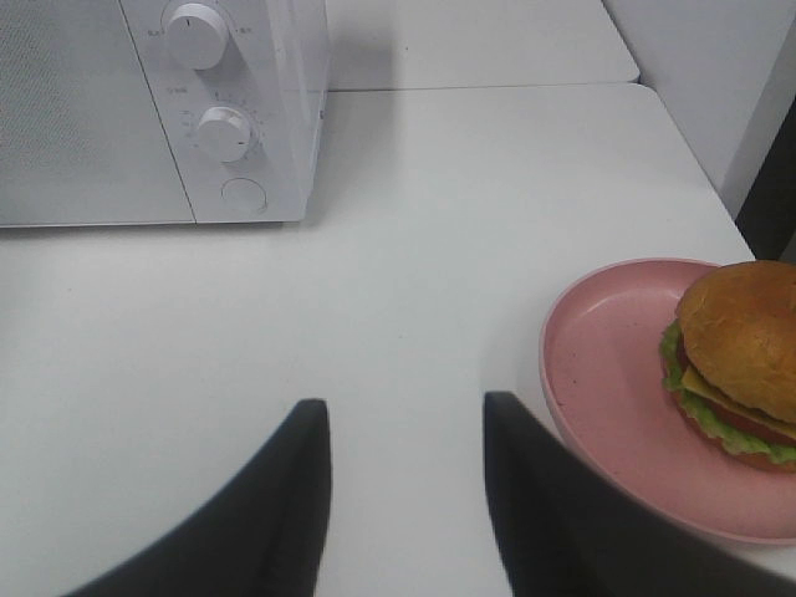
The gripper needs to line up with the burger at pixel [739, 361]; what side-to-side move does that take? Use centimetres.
Right 18.2 centimetres.
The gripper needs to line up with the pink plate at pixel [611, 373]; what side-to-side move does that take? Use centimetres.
Right 14.7 centimetres.
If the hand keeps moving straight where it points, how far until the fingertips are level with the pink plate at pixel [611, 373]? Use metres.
0.261 metres.
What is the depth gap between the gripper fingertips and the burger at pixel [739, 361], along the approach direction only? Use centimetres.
18.5 centimetres.
